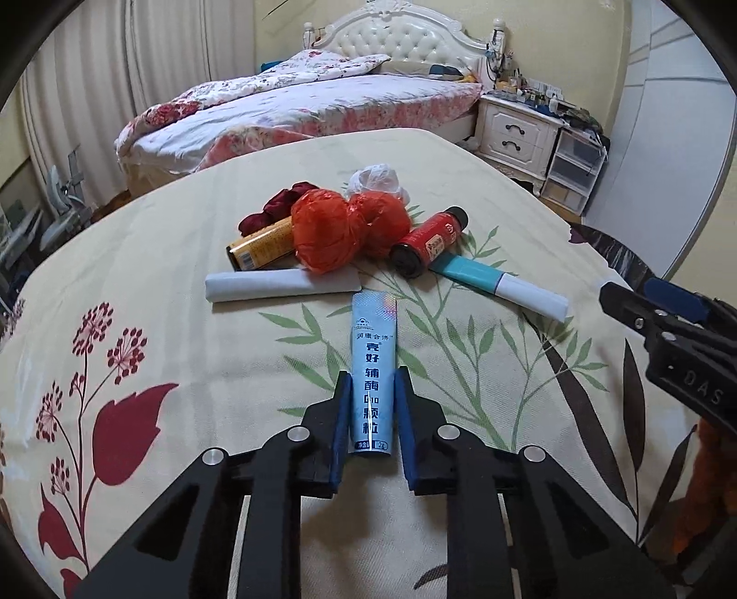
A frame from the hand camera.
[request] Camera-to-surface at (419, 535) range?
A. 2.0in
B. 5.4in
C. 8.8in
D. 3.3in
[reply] D.
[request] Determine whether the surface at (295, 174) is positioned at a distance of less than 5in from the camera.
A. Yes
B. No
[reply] B.
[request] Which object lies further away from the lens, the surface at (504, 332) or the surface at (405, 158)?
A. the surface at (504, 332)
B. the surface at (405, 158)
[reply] B.
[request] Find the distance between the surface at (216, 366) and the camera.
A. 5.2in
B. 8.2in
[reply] A.
